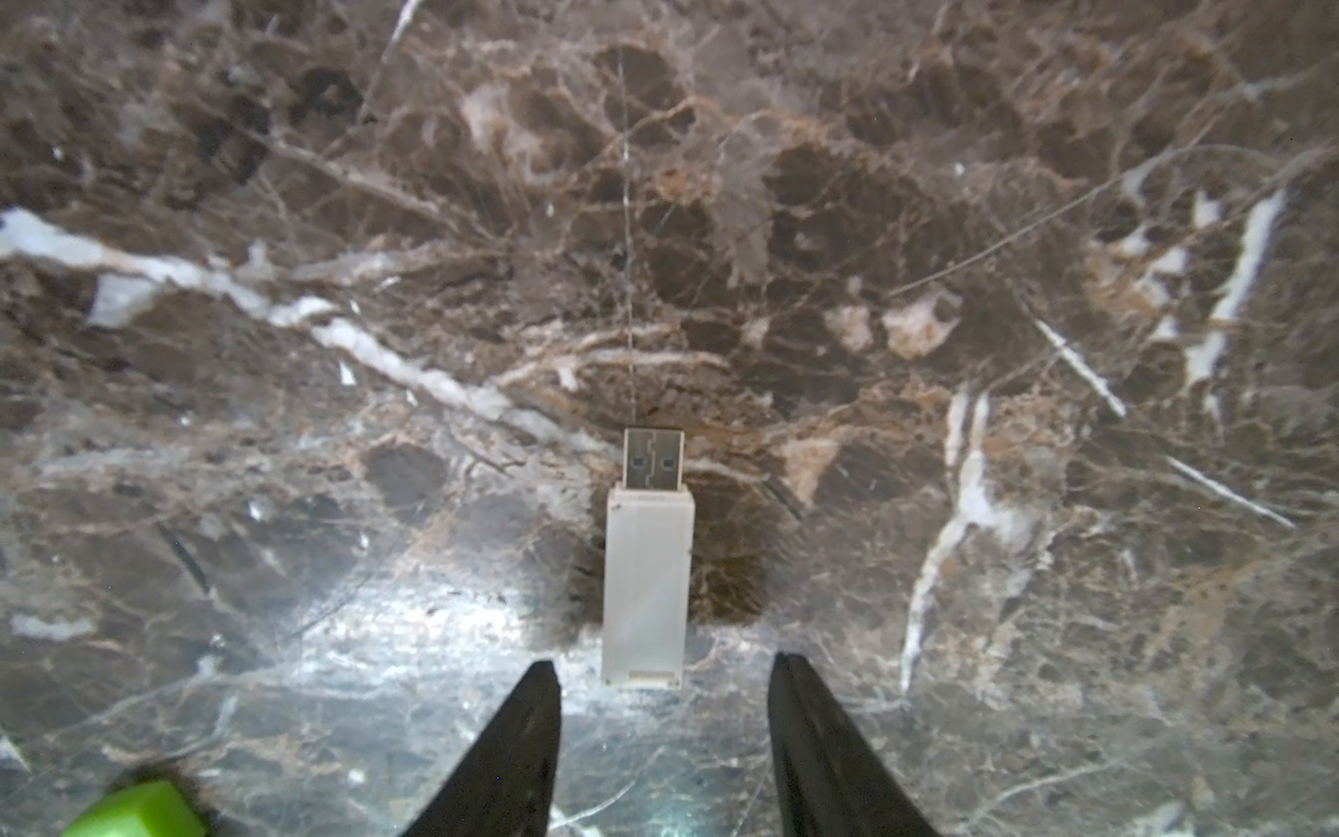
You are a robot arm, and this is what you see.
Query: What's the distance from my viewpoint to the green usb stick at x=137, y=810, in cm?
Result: 10.0 cm.
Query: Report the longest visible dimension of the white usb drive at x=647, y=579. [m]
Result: 0.053 m.
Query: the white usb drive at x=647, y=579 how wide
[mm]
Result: 18 mm.
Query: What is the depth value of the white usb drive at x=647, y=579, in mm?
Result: 97 mm.
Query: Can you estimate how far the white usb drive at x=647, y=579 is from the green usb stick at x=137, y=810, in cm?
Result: 11.9 cm.
